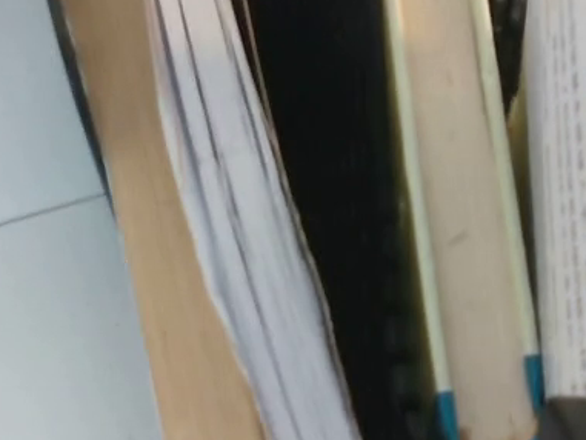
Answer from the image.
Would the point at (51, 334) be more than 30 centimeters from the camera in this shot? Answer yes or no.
Yes.
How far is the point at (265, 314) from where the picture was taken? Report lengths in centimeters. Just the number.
18.5
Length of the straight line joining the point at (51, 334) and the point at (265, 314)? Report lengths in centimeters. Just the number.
31.2
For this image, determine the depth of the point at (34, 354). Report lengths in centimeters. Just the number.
46.8
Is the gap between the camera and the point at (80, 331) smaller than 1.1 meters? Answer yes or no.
Yes.
